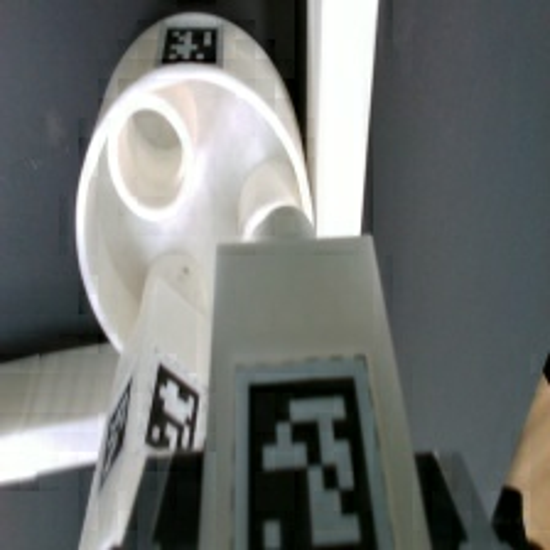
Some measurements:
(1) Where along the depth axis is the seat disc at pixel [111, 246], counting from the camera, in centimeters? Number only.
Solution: 18.3
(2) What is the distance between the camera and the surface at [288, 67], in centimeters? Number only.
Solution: 17.3
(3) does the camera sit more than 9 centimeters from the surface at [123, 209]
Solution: yes
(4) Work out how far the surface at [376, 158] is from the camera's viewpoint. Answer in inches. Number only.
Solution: 7.7
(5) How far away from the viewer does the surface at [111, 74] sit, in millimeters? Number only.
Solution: 166
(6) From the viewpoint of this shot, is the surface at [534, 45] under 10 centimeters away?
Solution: no
